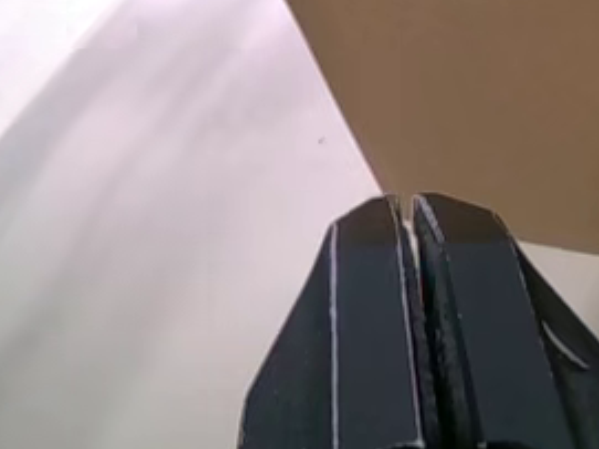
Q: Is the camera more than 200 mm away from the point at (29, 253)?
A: Yes.
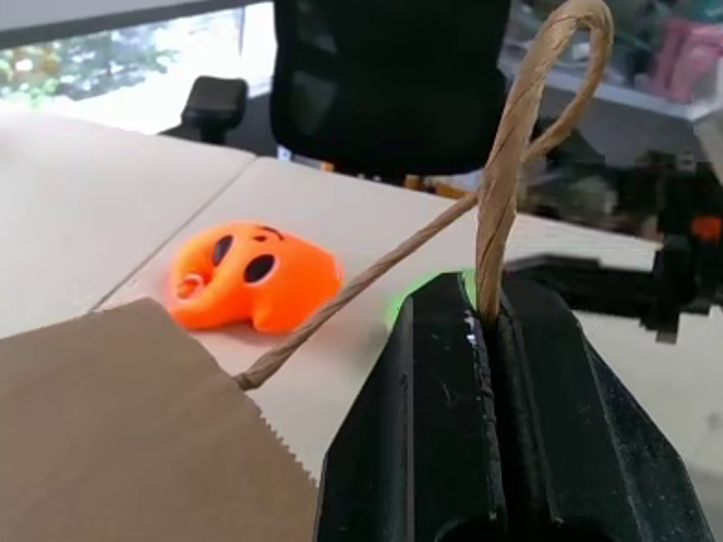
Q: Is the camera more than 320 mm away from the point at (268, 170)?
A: Yes.
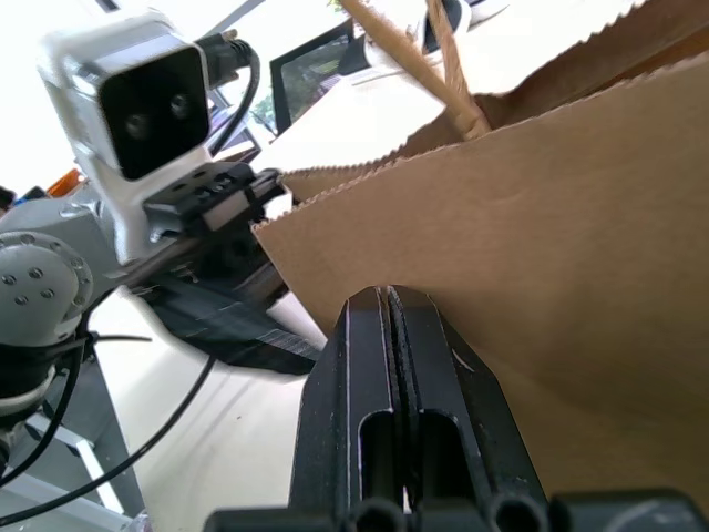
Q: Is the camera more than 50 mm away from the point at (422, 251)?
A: Yes.
